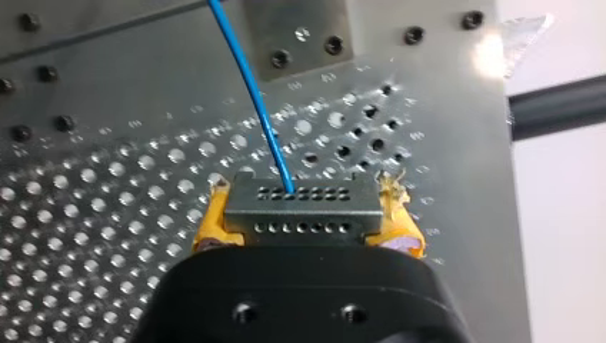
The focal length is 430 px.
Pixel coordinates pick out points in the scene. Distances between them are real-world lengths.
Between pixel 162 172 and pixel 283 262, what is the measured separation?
20.0 centimetres

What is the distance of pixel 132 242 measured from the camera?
284 millimetres

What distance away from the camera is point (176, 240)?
0.280m

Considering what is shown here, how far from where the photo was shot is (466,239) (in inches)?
10.23

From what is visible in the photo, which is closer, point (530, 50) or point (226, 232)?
point (226, 232)

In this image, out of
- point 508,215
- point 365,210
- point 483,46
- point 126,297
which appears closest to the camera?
point 365,210

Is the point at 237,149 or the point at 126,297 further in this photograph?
the point at 126,297

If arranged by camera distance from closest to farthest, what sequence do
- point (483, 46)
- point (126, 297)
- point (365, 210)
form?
1. point (365, 210)
2. point (483, 46)
3. point (126, 297)

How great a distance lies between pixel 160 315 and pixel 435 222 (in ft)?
0.691

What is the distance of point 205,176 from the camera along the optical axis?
0.873 ft

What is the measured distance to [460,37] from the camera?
0.756 feet

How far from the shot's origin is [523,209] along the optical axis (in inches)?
11.42

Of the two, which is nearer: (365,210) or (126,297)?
(365,210)

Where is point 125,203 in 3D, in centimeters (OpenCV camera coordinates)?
(-11.4, 1.8, 27.7)

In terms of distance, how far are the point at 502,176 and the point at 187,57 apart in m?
0.194

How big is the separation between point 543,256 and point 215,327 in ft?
0.953

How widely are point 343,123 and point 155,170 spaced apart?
0.121 meters

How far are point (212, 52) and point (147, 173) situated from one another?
86 mm

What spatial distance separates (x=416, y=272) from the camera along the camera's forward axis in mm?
86

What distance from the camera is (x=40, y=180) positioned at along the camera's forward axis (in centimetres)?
27.9

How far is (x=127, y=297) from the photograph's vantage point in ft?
0.969

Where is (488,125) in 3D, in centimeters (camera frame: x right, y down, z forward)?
(10.4, -2.9, 24.1)

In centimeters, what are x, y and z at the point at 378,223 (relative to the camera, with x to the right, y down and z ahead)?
(2.2, 1.4, 12.4)
